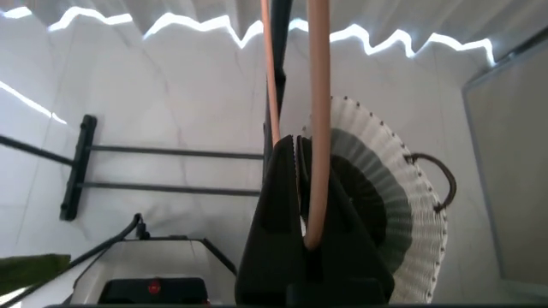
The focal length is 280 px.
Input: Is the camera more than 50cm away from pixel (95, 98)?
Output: yep
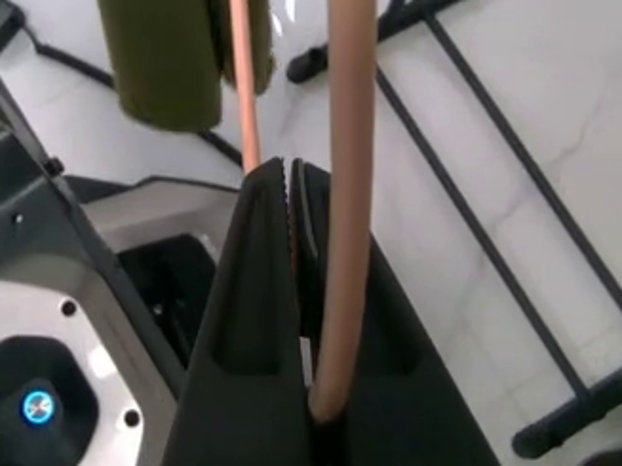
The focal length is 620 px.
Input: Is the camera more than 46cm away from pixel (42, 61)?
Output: yep
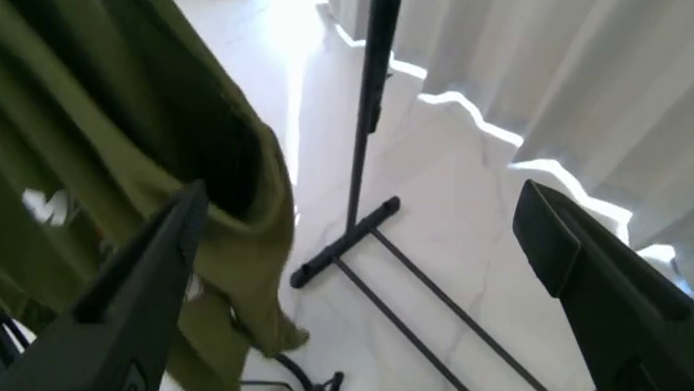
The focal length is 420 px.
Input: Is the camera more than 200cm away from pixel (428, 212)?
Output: nope
